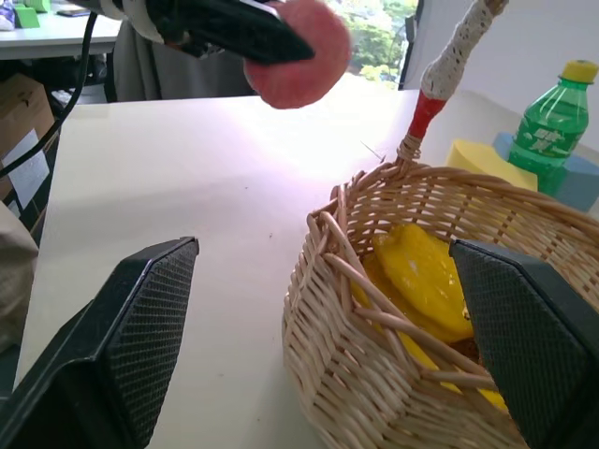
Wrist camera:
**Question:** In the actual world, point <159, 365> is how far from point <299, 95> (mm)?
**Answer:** 199 mm

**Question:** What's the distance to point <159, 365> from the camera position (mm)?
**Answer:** 74 mm

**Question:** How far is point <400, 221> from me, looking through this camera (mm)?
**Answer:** 281 mm

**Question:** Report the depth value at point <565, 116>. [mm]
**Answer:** 371 mm

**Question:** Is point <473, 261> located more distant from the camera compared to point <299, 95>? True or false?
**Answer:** False

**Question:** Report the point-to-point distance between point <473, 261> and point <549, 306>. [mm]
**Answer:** 27 mm

